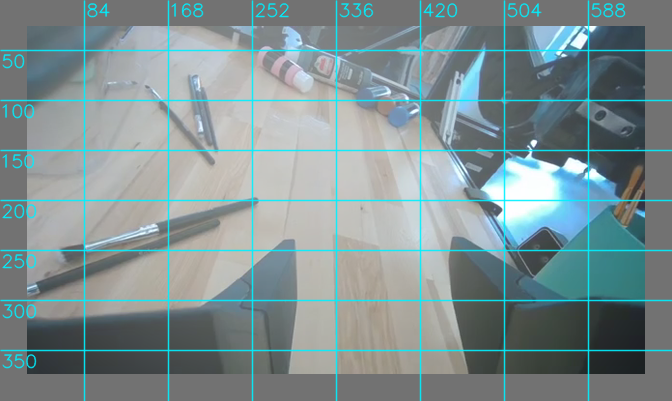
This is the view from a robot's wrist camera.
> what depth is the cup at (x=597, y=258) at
It's about 197 mm away.
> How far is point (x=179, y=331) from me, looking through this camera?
About 37 mm.
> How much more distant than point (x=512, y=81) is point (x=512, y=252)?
About 73 mm further away.
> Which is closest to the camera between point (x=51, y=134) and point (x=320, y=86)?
Closer: point (x=51, y=134)
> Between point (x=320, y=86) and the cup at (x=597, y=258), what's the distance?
About 483 mm, straight-line.
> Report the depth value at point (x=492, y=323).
71 mm.
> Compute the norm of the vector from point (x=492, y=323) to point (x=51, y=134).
roughly 317 mm
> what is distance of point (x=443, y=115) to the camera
Around 626 mm.
